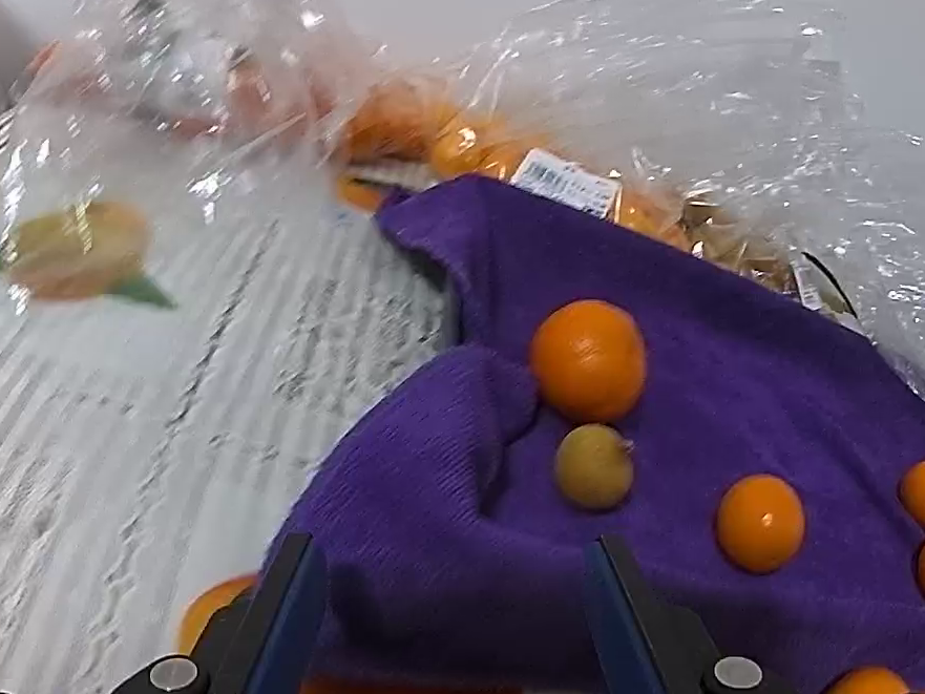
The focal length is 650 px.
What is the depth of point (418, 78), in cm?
37.1
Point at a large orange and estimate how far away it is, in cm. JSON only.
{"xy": [584, 350], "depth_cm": 20.9}
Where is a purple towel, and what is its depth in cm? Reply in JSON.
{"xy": [450, 539], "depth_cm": 13.5}
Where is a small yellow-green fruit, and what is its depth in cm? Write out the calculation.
Location: (590, 468)
Edges: (593, 424), (593, 510)
Size in pixels = 510 - 424 = 86 px
Physical size ≈ 2.6 cm
Distance = focal length * physical size / size in pixels = 650 * 2.6 / 86 = 19.7 cm
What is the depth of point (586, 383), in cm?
20.9
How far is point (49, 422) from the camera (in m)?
0.16
